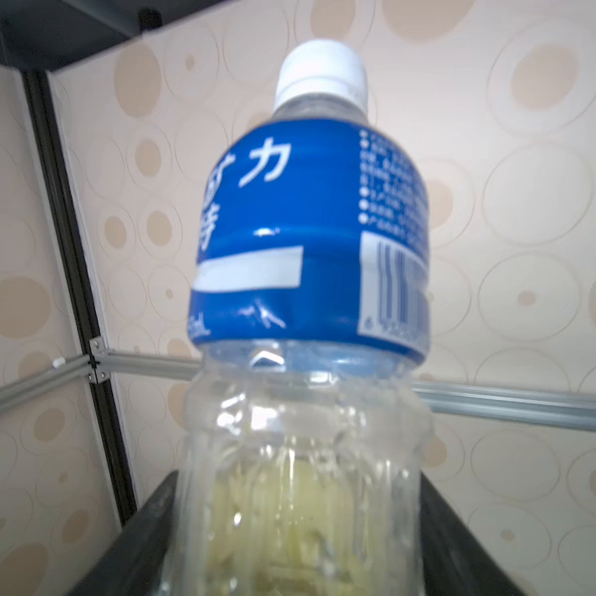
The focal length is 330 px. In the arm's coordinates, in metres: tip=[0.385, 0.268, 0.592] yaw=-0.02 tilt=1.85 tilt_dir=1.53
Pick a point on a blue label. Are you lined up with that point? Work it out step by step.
Blue label: at (316, 249)
Where the gripper would land, going straight down: (290, 485)
Gap right in the image ≈ 0.009 m
Gap up in the image ≈ -0.021 m, after correcting for the viewing angle (in raw pixels, the point is above the landing spot)
Image right, in the arm's axes = (cos(yaw), sin(yaw)) = (cos(-0.02), sin(-0.02)) = (1.000, -0.020)
Image up, in the arm's axes = (-sin(yaw), cos(yaw)) = (0.020, 1.000)
Move = gap right × image right + gap up × image up = 0.009 × (1.000, -0.020) + (-0.021) × (0.020, 1.000) = (0.009, -0.021) m
Goal = tip + move = (0.385, 0.268) + (0.009, -0.021) = (0.394, 0.247) m
Length of the move = √(0.009² + (-0.021)²) = 0.023 m
Lined up (within 0.02 m)? 0.023 ≥ 0.02, so no
